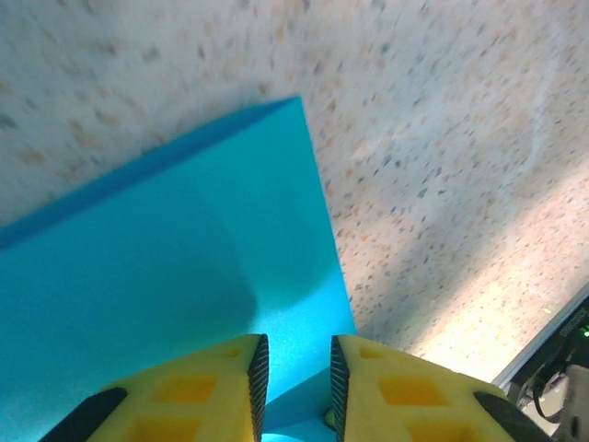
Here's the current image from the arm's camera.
The speckled beige table @ (443, 139) is how far from the camera?

The distance from the camera to the speckled beige table @ (443, 139) is 12.2 cm.

The spot at pixel (333, 337) is how far from the camera?

The distance from the camera to the spot at pixel (333, 337) is 9.2 cm.

The spot at pixel (264, 40) is how far from the camera?

The distance from the camera to the spot at pixel (264, 40) is 7.4 cm.

